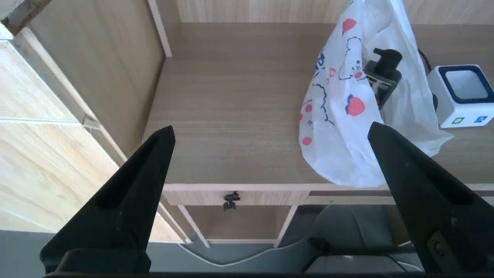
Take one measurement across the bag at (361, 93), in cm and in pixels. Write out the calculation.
True size ≈ 24.1 cm
Endpoints: (300, 116), (424, 71)
Apparent size = √((424 - 300)² + (116 - 71)²) = 132 px
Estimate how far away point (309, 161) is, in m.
0.427
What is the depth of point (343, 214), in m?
1.133
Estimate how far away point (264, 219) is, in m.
1.009
